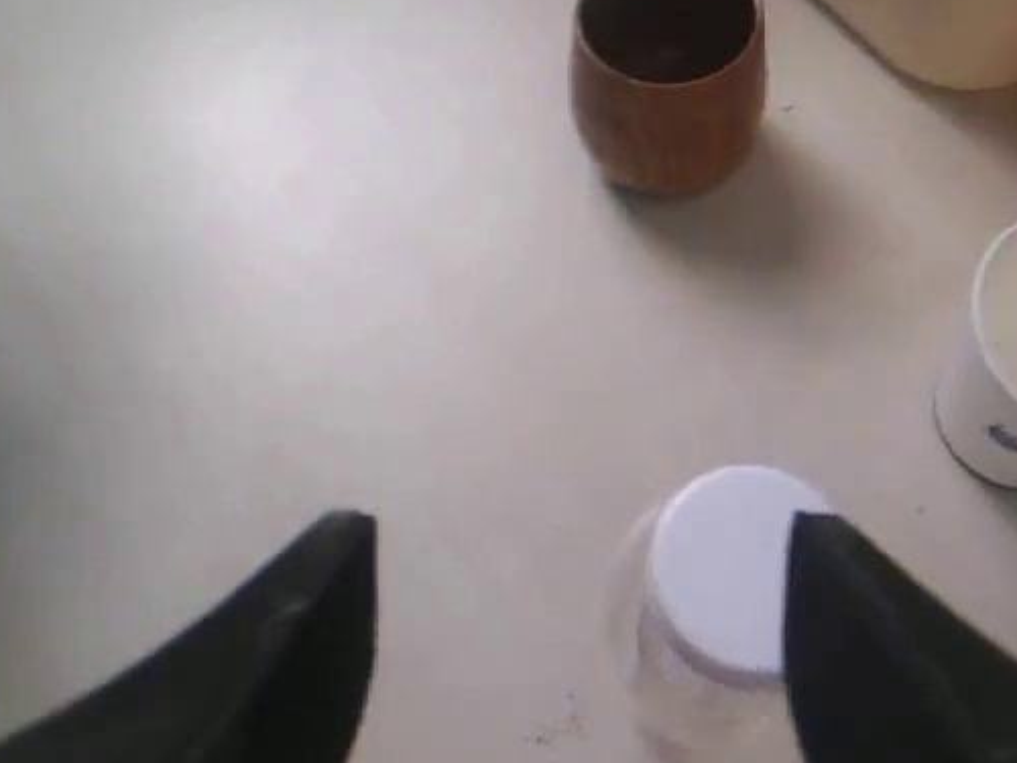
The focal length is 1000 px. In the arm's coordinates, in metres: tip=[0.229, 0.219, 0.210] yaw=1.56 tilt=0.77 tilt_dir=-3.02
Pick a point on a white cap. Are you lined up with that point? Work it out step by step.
White cap: pixel (727, 572)
Going straight down, the gripper lands at: (656, 690)
Offset right in the image ≈ 0.019 m
Offset up in the image ≈ 0.012 m
Image right, in the arm's axes = (cos(yaw), sin(yaw)) = (cos(1.56), sin(1.56)) = (0.011, 1.000)
Image up, in the arm's axes = (-sin(yaw), cos(yaw)) = (-1.000, 0.011)
Move = offset right × image right + offset up × image up = 0.019 × (0.011, 1.000) + 0.012 × (-1.000, 0.011) = (-0.012, 0.019) m
Goal = tip + move = (0.229, 0.219) + (-0.012, 0.019) = (0.217, 0.238) m
Distance to move = √((-0.012)² + 0.019²) = 0.022 m
Lined up (within 0.02 m)? 0.022 ≥ 0.02, so no
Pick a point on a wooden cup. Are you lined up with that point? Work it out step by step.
Wooden cup: pixel (670, 66)
Going straight down, the gripper lands at: (656, 690)
Offset right in the image ≈ 0.008 m
Offset up in the image ≈ 0.232 m
Image right, in the arm's axes = (cos(yaw), sin(yaw)) = (cos(1.56), sin(1.56)) = (0.011, 1.000)
Image up, in the arm's axes = (-sin(yaw), cos(yaw)) = (-1.000, 0.011)
Move = offset right × image right + offset up × image up = 0.008 × (0.011, 1.000) + 0.232 × (-1.000, 0.011) = (-0.232, 0.011) m
Goal = tip + move = (0.229, 0.219) + (-0.232, 0.011) = (-0.003, 0.230) m
Distance to move = √((-0.232)² + 0.011²) = 0.232 m
Lined up (within 0.02 m)? 0.232 ≥ 0.02, so no
